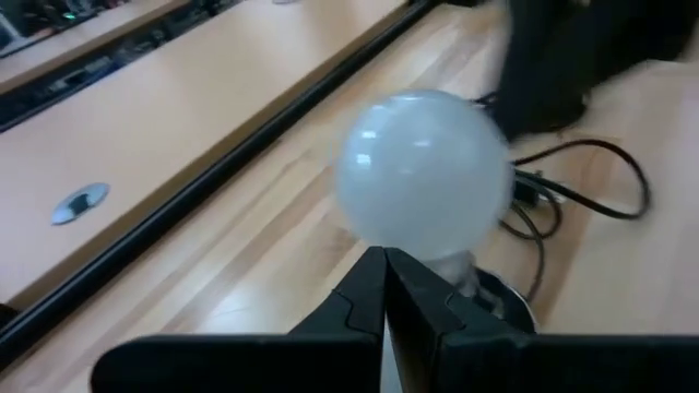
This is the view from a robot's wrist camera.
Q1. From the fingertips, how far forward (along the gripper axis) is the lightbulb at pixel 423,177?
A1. 7 millimetres in the pointing direction.

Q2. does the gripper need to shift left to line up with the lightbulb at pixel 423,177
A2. no

